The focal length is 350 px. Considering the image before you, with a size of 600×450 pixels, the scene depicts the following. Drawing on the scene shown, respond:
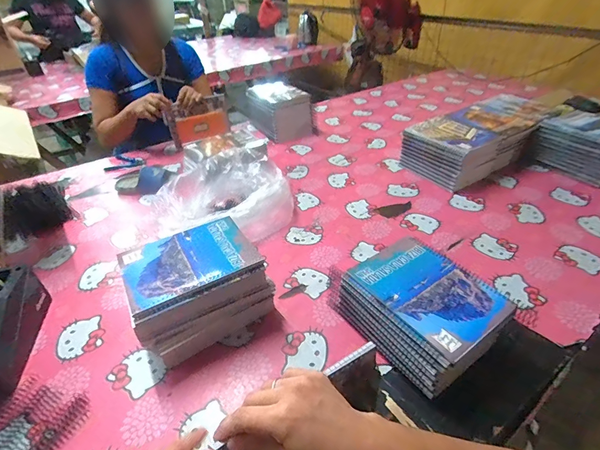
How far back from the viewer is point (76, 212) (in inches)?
35.85

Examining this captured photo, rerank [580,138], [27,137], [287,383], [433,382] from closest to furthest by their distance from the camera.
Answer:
[287,383]
[433,382]
[27,137]
[580,138]

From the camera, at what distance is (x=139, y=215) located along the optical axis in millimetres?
888

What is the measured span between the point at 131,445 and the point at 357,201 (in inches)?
26.62

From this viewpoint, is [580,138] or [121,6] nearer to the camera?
[580,138]

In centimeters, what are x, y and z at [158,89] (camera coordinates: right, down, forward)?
(-50.8, -48.8, 124.3)

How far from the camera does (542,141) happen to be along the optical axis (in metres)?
1.02

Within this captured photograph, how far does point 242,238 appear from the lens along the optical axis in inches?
23.07

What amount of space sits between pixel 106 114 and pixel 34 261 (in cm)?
67.5

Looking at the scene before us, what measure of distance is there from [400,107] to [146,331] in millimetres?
1376

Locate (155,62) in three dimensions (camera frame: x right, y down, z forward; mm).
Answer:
(-532, -598, 1274)

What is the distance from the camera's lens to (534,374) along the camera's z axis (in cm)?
52.1

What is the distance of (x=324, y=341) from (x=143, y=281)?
298mm

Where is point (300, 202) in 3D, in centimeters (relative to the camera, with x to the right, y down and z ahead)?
(0.2, -6.0, 91.0)

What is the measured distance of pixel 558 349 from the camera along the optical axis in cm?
54.8

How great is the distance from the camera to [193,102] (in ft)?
3.76

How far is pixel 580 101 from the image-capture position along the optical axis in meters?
1.21

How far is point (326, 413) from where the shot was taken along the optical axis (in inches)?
11.70

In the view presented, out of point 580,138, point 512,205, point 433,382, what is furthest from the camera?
point 580,138

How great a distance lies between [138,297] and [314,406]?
0.31 metres

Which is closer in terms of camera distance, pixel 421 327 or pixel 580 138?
pixel 421 327

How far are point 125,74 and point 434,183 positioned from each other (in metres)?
1.07

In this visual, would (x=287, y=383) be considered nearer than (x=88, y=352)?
Yes
